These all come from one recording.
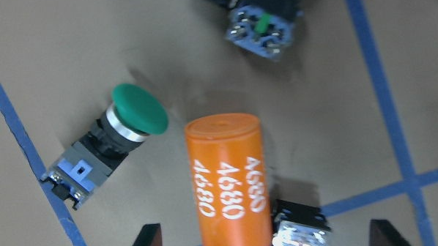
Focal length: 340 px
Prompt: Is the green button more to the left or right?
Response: left

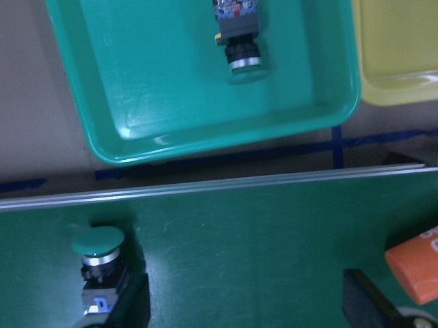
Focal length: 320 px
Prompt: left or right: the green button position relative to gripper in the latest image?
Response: left

